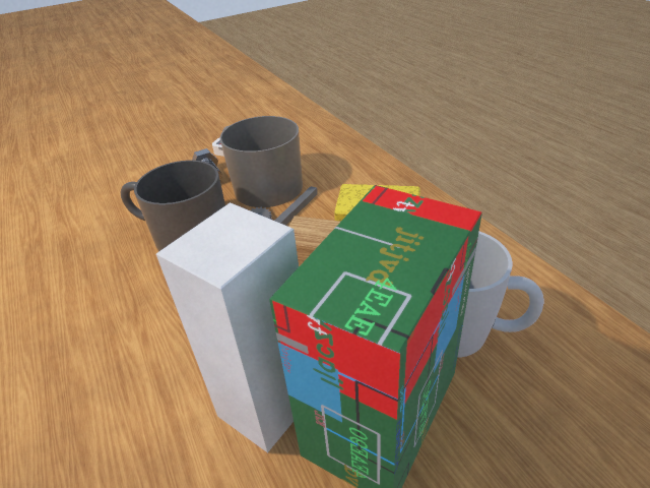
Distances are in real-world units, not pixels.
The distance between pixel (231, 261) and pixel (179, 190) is 33.9 cm.
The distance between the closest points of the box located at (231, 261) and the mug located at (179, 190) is 17.1 cm.
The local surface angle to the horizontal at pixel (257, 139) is 88 deg.
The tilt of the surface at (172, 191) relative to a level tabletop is 89 deg.
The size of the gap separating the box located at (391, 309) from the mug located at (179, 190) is 21.5 cm.
